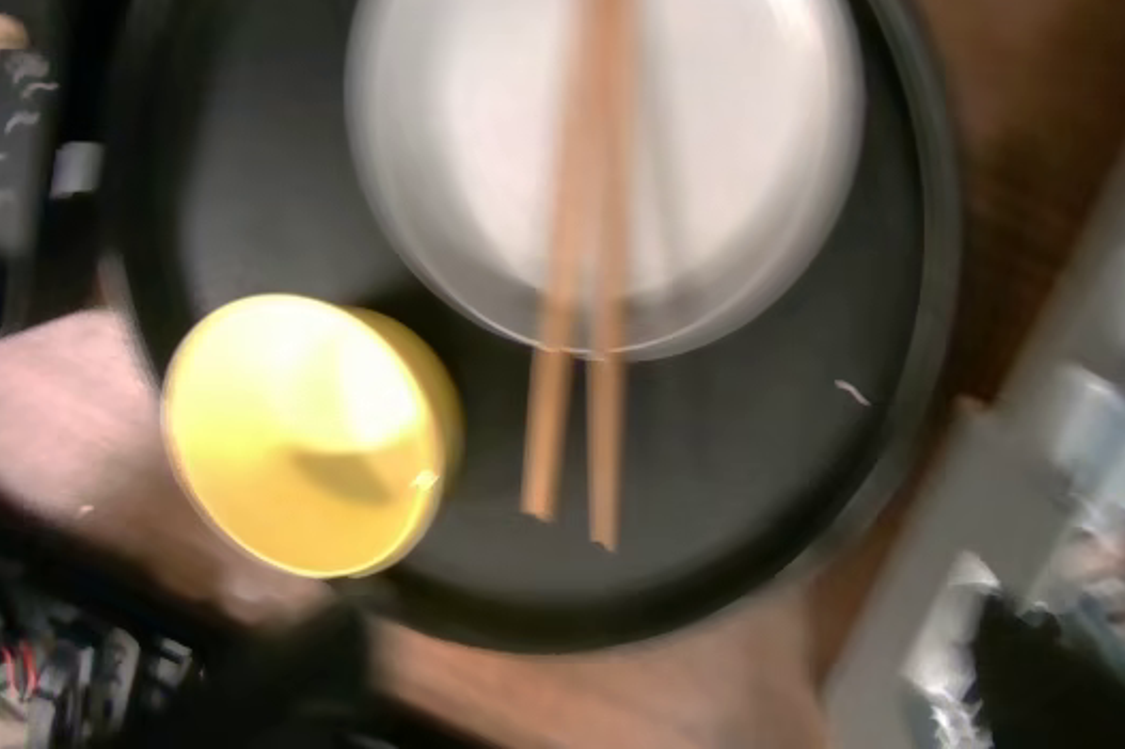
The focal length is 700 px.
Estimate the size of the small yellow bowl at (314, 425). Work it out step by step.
Physical size ≈ 12.3 cm
Opposite edges: (167, 372), (440, 488)
Apparent size = √((440 - 167)² + (488 - 372)²) = 297 px
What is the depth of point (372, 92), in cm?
27.5
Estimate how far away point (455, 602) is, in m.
0.340
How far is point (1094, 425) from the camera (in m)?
0.209
